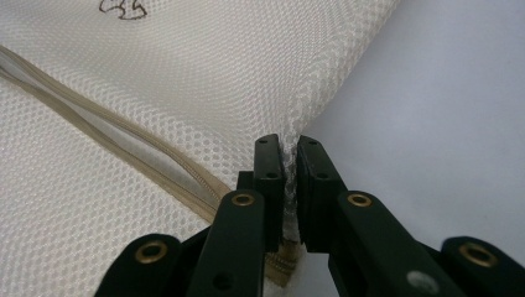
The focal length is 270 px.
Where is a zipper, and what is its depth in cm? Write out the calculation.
Position in the image: (58, 97)
Endpoints: (100, 142), (118, 116)
Apparent span = sqrt((118 - 100)**2 + (142 - 116)**2) = 32 px
Real span ~ 1.8 cm
Distance from the camera = focal length * real span / apparent span = 270 * 1.8 / 32 = 15.2 cm
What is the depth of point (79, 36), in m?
0.192
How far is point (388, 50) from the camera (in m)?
0.164
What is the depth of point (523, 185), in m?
0.122
